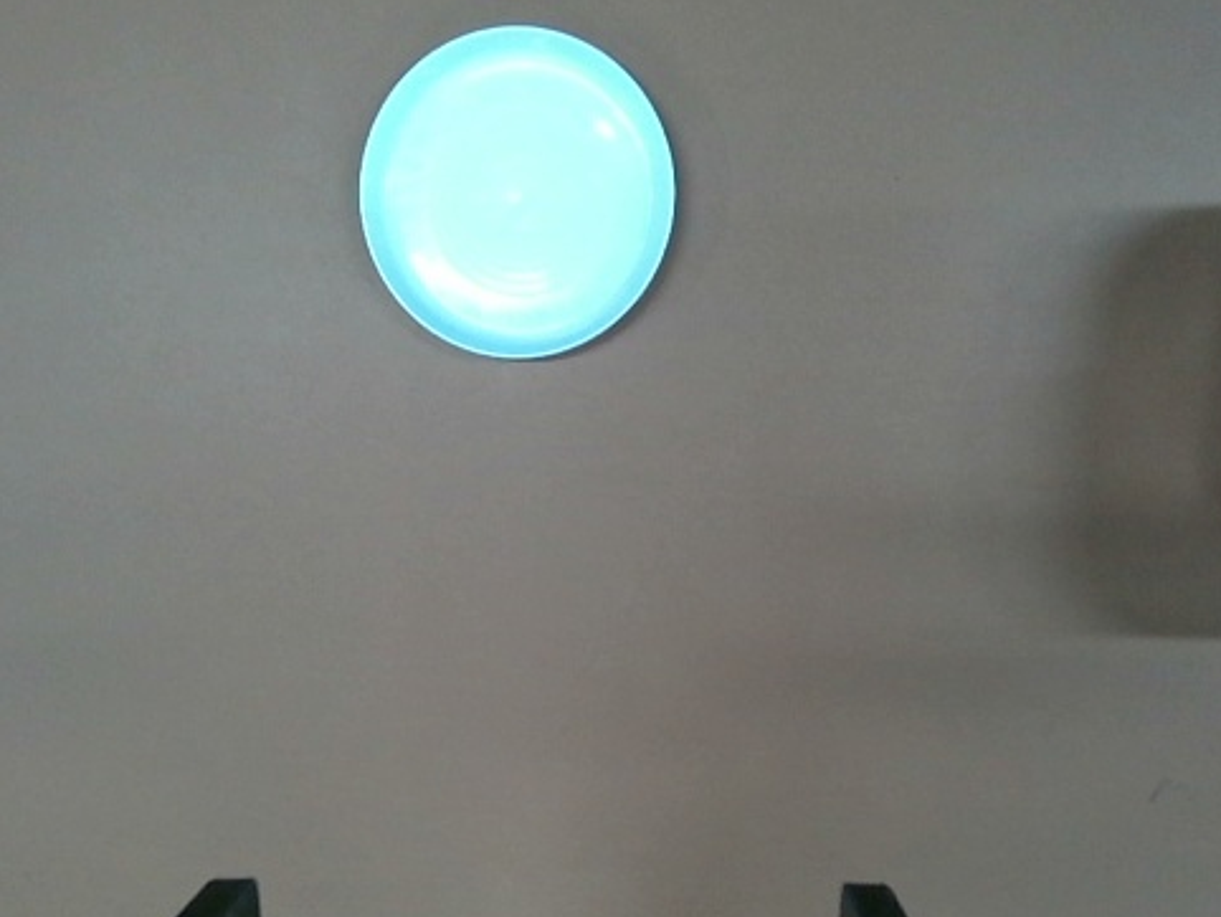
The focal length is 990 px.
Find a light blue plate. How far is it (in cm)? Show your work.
Pixel: (515, 165)
Edges: (516, 29), (516, 358)
Span in the image = 358 - 29 = 329 px
Physical span ≈ 18.6 cm
Depth = focal length · physical span / span in the image = 990 · 18.6 / 329 = 56.0 cm
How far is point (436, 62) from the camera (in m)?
0.564
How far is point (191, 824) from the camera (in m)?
0.677
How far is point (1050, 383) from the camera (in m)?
0.591
